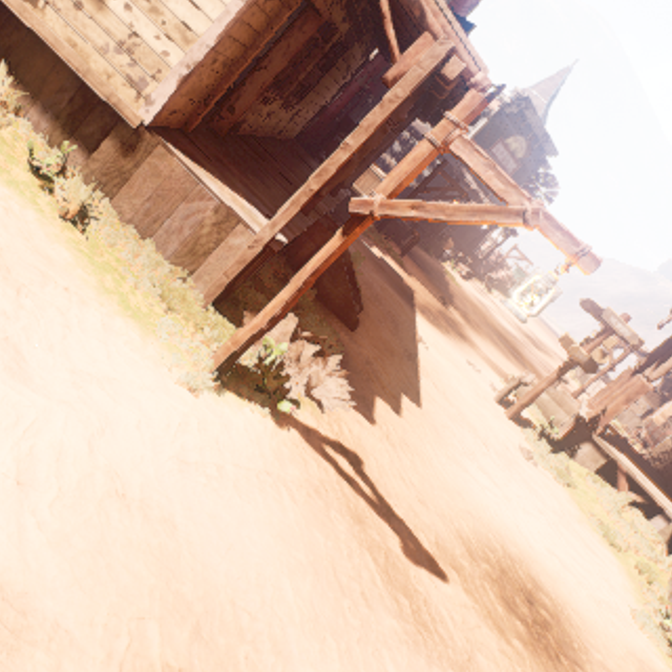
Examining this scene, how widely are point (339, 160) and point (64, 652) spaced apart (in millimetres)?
4893

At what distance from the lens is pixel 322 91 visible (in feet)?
46.9

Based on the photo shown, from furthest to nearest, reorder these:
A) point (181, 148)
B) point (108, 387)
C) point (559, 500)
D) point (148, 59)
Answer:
point (559, 500) > point (181, 148) > point (148, 59) > point (108, 387)

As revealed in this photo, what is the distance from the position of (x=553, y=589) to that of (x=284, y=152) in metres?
8.78

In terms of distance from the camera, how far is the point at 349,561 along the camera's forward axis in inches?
231

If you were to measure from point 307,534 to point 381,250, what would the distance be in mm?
15988

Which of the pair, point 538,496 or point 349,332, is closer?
point 349,332

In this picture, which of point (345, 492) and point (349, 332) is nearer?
point (345, 492)

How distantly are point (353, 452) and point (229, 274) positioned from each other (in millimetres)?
2383

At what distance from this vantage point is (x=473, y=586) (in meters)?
7.52

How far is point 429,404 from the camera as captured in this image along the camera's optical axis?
11.7 m

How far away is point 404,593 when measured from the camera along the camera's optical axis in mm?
6223

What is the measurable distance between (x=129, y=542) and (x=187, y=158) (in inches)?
178

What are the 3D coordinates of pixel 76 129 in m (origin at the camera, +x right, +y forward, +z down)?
(-2.92, 7.04, -2.33)

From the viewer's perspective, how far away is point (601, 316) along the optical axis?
49.5 ft

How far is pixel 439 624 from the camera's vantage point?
634cm

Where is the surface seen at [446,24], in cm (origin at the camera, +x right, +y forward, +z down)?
(104, 632, -301)

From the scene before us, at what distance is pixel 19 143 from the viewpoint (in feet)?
21.7

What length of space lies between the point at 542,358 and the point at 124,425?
108 ft

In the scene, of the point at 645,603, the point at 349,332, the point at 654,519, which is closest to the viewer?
the point at 349,332

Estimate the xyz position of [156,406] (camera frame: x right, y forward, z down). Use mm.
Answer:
(-1412, 5165, 526)

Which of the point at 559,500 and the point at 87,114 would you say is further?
the point at 559,500

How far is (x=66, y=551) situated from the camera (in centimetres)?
358
